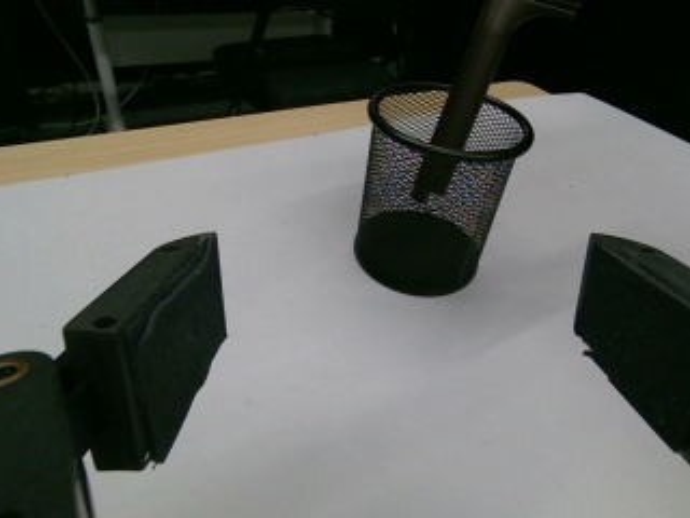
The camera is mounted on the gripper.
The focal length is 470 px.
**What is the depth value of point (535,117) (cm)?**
52

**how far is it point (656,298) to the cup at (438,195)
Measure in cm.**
17

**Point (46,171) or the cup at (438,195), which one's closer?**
cup at (438,195)

